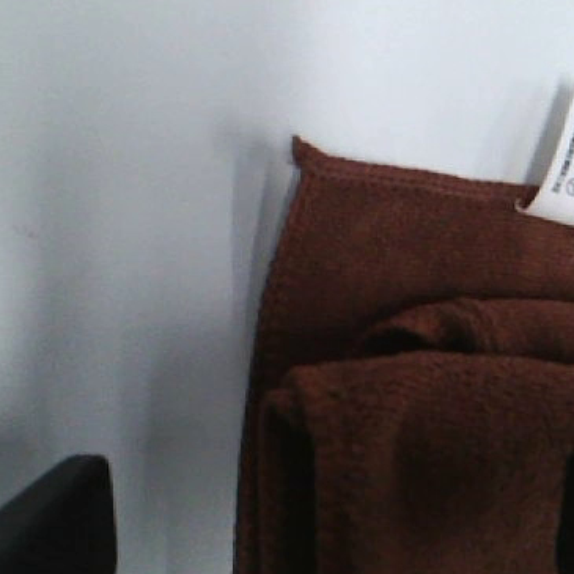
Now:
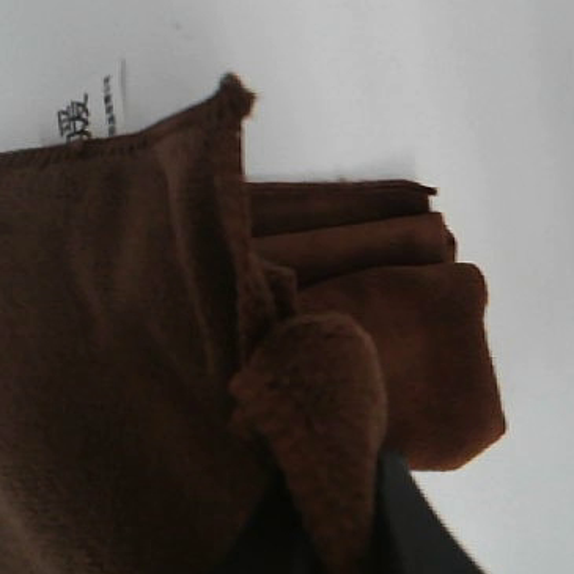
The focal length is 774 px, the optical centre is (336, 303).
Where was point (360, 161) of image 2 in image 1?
out of view
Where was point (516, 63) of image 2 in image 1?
out of view
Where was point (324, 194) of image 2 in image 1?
out of view
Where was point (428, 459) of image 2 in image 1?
out of view
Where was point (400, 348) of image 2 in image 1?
out of view
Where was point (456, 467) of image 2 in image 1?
out of view
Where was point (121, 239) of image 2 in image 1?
out of view
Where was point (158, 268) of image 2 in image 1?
out of view
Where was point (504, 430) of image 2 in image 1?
out of view
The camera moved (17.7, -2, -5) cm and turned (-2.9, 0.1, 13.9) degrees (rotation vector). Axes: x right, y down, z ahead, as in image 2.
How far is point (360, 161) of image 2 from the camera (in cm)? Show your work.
In image 1: out of view, so can't triangulate
Estimated depth ≈ 27.9 cm
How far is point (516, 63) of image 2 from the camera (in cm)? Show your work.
In image 1: out of view, so can't triangulate
Estimated depth ≈ 30.4 cm
